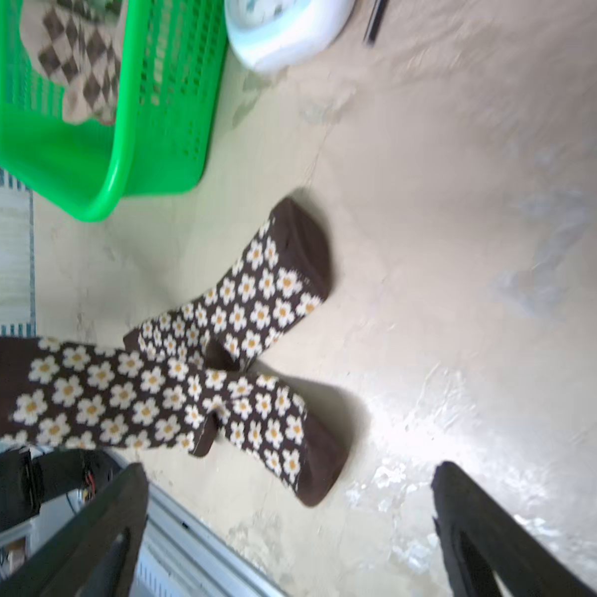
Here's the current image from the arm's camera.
Would you say the green basket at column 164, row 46 is left or right of the gripper?
[a] right [b] left
b
To aim at the small white clock, where should the TCP go, across and up or down?
[a] left: 0.008 m; up: 0.133 m [b] left: 0.008 m; down: 0.133 m
a
What's the approach-axis offset to the green basket from the fingertips?
[a] 0.227 m [b] 0.383 m
a
